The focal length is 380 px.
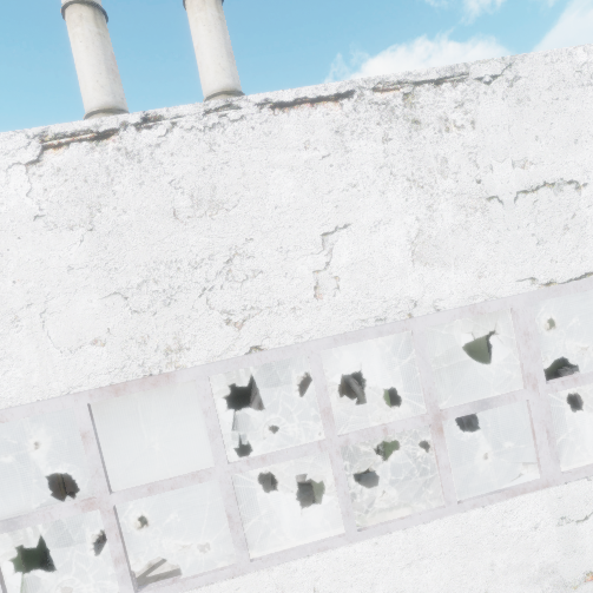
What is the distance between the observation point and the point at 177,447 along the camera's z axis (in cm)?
1700

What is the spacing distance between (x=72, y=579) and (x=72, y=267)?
9.24 m

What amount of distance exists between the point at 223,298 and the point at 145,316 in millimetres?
858

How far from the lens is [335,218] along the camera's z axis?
4.36 metres

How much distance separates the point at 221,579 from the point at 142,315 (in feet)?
10.4

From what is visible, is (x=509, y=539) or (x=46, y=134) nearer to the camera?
(x=46, y=134)

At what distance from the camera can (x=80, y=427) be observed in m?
4.14

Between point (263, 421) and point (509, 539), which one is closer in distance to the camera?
point (509, 539)

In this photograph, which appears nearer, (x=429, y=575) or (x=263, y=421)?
(x=429, y=575)

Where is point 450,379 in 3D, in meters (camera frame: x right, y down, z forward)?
(5.38, 2.90, 12.80)

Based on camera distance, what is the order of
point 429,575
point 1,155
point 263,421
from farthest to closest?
point 263,421 > point 429,575 > point 1,155

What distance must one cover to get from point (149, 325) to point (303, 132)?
2.76 meters

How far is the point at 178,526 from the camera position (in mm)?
10354

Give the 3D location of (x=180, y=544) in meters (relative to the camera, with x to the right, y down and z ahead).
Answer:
(-2.97, 6.39, 9.48)

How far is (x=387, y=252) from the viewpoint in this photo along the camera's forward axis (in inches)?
173

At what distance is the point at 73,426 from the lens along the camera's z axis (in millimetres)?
10749

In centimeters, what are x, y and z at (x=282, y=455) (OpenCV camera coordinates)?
(-16, 186, 430)

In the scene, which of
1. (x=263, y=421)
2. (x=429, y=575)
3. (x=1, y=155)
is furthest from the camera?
(x=263, y=421)

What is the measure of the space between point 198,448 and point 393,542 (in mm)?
13579

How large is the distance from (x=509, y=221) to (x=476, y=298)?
103cm

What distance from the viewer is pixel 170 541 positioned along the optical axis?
9.70 meters

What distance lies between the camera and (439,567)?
14.4 feet

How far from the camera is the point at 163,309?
13.8 feet
